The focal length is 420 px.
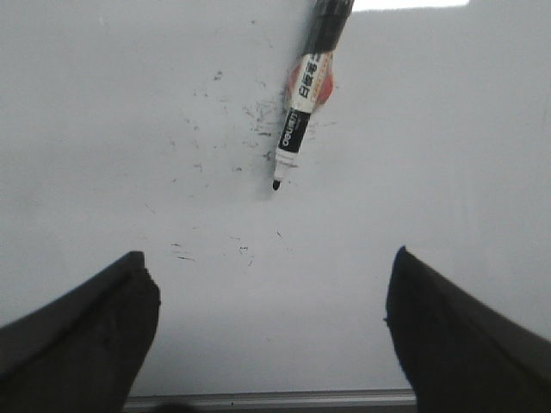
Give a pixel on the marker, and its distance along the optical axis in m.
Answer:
(301, 103), 0.262 m

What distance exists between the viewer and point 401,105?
0.937 feet

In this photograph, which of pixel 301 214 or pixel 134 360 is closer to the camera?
pixel 134 360

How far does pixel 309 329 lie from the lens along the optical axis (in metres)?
0.356

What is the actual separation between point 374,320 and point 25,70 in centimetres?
31.8

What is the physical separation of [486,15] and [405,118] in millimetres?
77

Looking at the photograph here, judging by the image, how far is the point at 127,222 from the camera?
12.67 inches

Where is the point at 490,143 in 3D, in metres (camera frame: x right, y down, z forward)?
(0.148, -0.031, 0.294)

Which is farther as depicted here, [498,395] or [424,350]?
[424,350]

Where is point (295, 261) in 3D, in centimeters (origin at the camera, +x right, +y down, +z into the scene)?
(1.5, 5.8, 33.1)

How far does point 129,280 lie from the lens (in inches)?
3.81

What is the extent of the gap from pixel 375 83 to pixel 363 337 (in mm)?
211

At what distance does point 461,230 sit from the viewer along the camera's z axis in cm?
31.9

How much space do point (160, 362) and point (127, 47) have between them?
10.36 inches

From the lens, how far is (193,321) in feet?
1.165

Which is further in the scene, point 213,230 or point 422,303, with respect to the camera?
point 213,230

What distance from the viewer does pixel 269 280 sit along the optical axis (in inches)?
13.31

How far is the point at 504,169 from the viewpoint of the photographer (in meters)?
0.300
